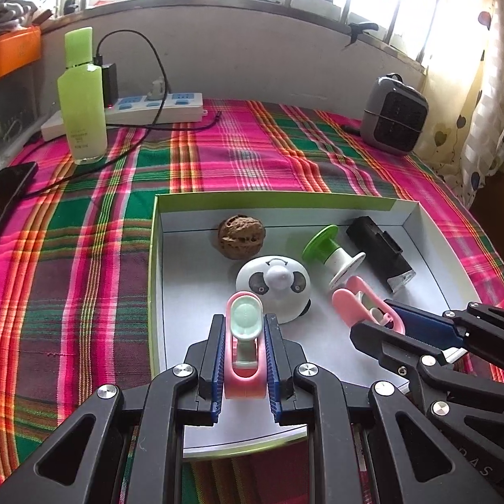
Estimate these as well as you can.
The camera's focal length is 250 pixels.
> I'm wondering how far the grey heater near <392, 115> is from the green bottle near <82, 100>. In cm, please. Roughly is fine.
~43 cm
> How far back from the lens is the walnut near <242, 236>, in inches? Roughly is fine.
6 in.
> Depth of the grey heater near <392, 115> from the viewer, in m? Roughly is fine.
I'd estimate 0.30 m.
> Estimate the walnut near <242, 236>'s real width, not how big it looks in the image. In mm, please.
About 30 mm across.
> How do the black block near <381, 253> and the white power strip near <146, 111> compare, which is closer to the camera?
the black block
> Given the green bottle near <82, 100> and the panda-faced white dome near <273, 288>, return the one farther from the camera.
The green bottle, it's more distant.
